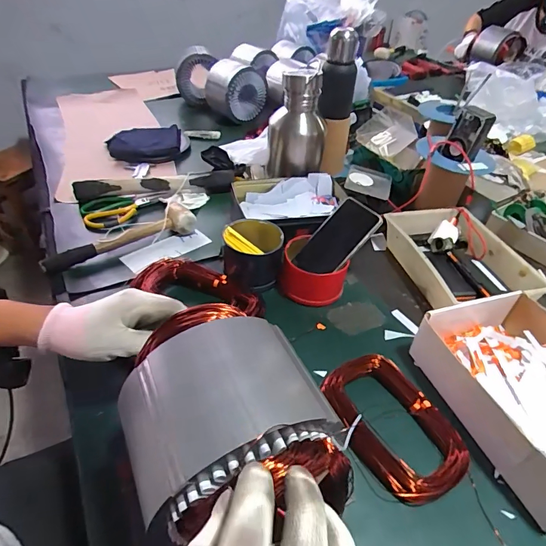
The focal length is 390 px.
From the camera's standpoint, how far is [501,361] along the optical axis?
0.51 metres

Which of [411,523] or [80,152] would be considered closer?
[411,523]

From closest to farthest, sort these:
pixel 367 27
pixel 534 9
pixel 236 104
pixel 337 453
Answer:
pixel 337 453 < pixel 236 104 < pixel 367 27 < pixel 534 9

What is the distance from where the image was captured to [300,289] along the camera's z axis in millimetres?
623

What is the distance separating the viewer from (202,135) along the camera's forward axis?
112.4 centimetres

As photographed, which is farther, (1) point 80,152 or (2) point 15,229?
(2) point 15,229

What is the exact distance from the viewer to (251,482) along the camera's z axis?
0.21 meters

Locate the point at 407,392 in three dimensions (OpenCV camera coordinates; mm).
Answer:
(169, 150, 494)

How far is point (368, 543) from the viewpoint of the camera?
378 mm

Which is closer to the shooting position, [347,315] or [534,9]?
[347,315]

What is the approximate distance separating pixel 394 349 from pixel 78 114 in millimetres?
1227

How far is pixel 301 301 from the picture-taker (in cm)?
62.5

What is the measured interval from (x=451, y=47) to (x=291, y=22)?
2.576 feet

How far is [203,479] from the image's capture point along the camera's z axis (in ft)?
0.81

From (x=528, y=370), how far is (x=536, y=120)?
1.05 metres

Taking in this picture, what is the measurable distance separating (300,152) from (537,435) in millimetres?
623

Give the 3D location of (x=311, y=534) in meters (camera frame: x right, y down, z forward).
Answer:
(0.019, 0.126, 0.189)

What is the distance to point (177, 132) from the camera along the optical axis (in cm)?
109.0

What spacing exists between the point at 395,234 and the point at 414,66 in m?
1.49

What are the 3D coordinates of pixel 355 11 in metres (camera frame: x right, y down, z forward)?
(0.311, -0.983, 1.472)

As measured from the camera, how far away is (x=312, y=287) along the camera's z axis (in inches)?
24.47

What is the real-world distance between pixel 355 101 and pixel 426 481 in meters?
0.98

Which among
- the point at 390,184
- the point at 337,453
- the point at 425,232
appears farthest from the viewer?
the point at 390,184
